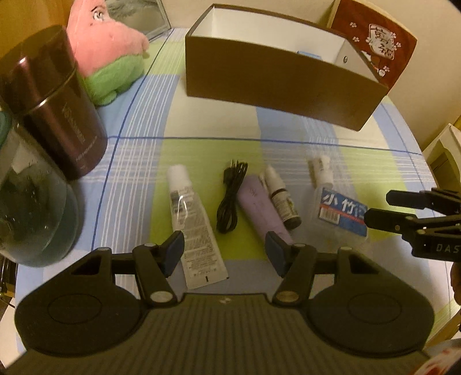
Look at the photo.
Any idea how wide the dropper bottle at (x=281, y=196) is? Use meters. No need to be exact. around 0.02 meters
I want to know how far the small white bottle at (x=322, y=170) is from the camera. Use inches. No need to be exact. around 11 inches
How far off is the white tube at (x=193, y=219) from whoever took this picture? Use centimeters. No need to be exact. around 23 centimeters
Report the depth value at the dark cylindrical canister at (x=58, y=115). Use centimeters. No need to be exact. around 17 centimeters
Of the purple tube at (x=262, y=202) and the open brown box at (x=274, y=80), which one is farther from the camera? the open brown box
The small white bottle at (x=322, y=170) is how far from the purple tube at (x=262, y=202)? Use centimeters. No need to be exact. around 10 centimeters
